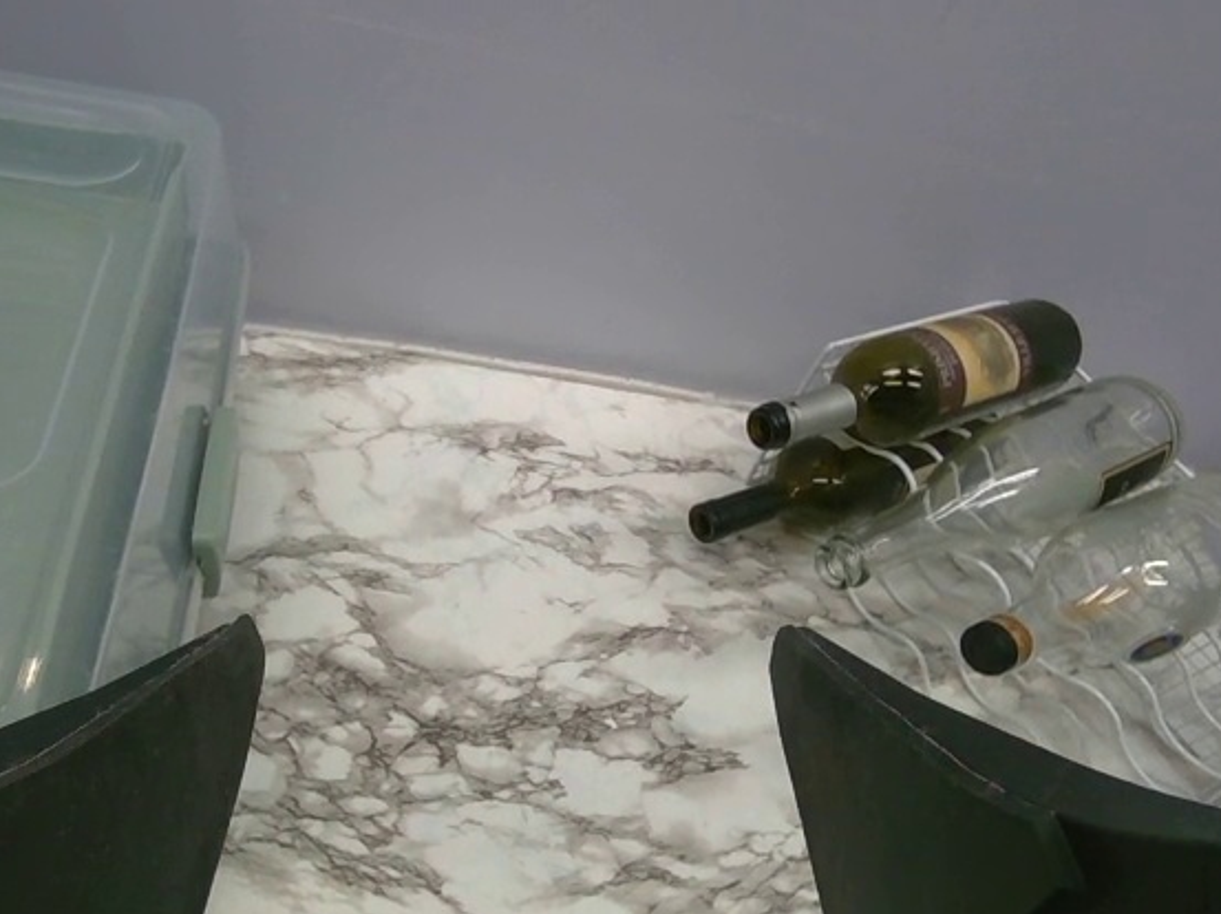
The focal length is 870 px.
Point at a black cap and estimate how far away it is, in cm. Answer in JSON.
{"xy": [992, 647], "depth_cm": 45.3}
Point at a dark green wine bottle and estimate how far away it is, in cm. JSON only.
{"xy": [824, 482], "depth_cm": 62.2}
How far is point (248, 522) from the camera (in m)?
0.570
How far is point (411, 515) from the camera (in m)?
0.605
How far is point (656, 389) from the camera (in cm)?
74.1
